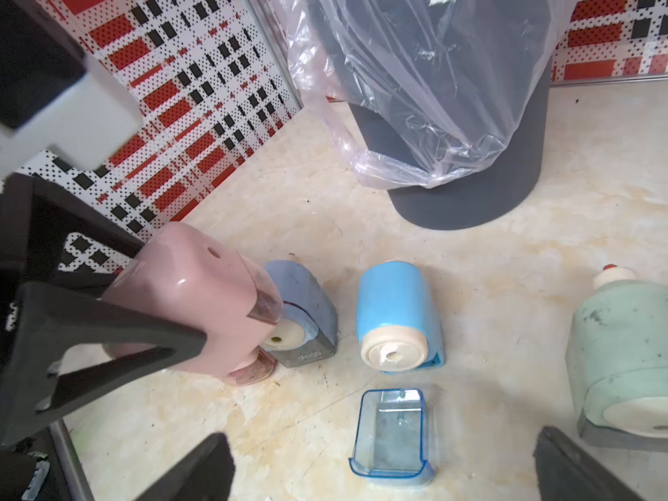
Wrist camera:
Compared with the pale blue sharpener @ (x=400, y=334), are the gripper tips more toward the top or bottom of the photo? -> Bottom.
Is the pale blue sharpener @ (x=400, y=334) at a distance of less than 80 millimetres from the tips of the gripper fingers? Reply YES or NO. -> NO.
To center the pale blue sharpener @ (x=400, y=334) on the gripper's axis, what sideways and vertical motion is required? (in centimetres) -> 1.2 to the right / 4.4 down
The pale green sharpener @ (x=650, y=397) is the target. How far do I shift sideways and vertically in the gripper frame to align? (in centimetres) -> 12.4 to the right / 2.4 down
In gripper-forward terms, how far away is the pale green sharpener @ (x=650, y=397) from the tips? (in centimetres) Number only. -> 4.5
